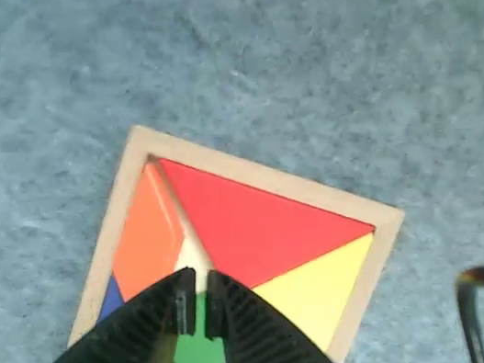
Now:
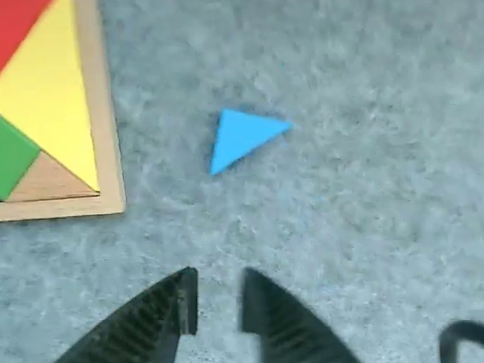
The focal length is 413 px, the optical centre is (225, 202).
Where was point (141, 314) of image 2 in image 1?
on the gripper
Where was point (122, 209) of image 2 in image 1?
out of view
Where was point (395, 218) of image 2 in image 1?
out of view
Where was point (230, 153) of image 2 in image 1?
out of view
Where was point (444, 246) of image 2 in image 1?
out of view
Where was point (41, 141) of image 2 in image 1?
hidden
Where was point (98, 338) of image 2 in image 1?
on the gripper
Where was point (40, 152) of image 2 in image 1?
hidden
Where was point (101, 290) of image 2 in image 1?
out of view
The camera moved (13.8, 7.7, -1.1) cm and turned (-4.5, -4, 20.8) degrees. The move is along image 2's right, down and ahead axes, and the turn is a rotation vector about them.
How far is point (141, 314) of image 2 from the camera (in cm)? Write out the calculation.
In image 1: it moves with the camera, so can't triangulate
Depth ≈ 10.2 cm
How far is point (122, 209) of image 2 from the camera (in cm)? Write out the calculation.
In image 1: out of view, so can't triangulate
Depth ≈ 21.3 cm
